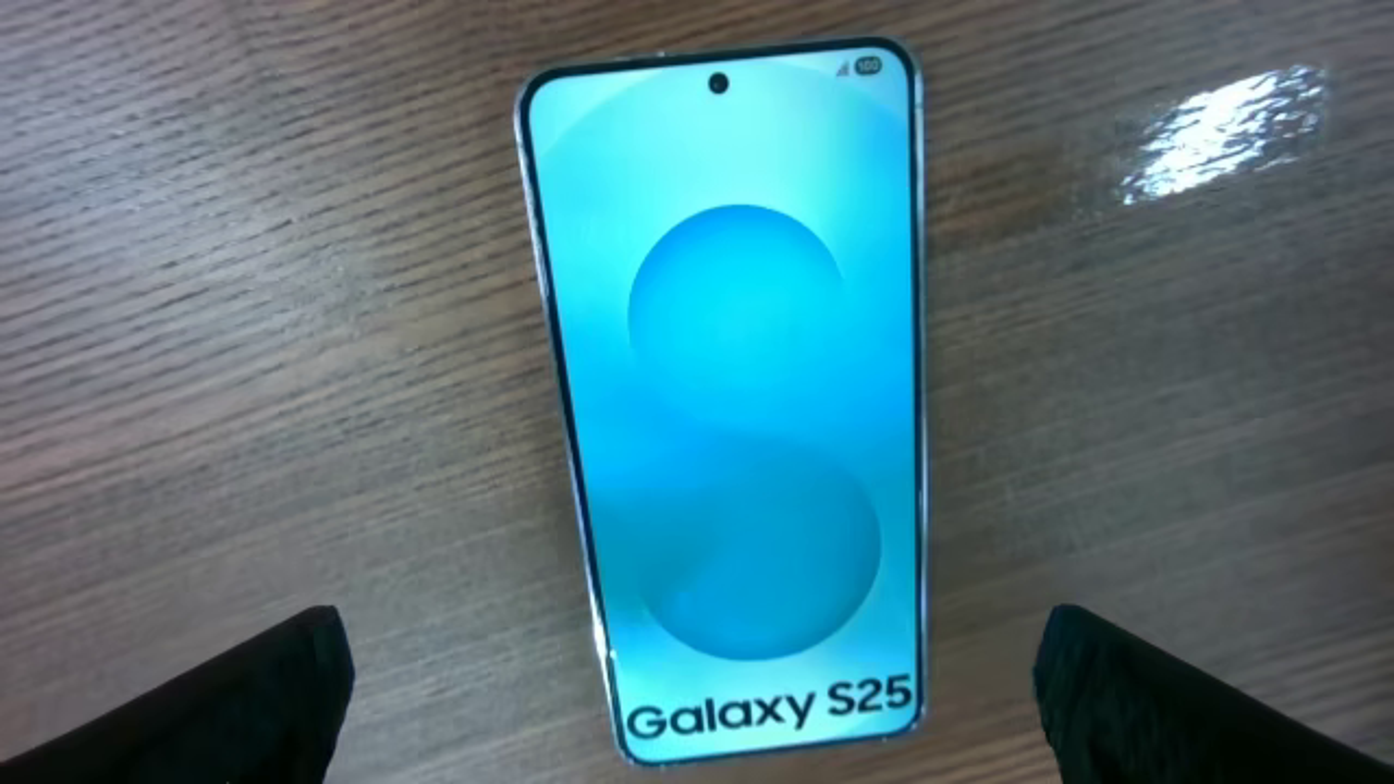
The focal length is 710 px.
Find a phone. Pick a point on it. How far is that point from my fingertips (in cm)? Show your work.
Where the fingertips would meet: at (691, 643), depth ~ 9.5 cm
Phone: at (724, 166), depth ~ 12.4 cm
Ahead = object depth - fingertip depth = 12.4 - 9.5 = 2.9 cm
Right of the fingertips ~ 0.5 cm
Down from the fingertips ~ -7.4 cm
Distance = sqrt(ahead**2 + right**2 + down**2) = sqrt(2.9**2 + 0.5**2 + (-7.4)**2) = 8.0 cm
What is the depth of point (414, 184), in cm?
12.7
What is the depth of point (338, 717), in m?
0.09
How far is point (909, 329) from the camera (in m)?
0.14
